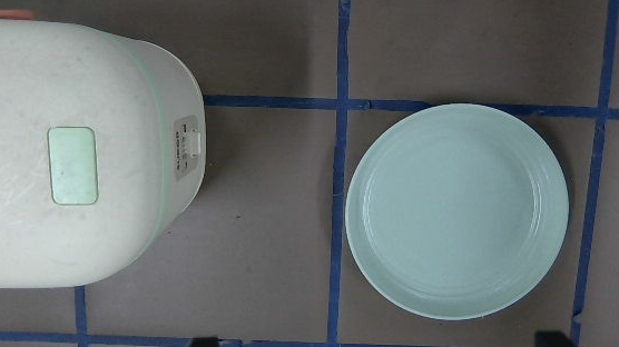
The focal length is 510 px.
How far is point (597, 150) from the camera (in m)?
0.478
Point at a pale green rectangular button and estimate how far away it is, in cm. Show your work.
Location: (71, 144)
Endpoints: (71, 126), (74, 204)
Size in the image = √((74 - 71)² + (204 - 126)²) = 78 px
Real size ≈ 4.5 cm
Distance = focal length · real size / size in the image = 510 · 4.5 / 78 = 29.4 cm
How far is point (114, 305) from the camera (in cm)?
50.3
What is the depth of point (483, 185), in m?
0.476
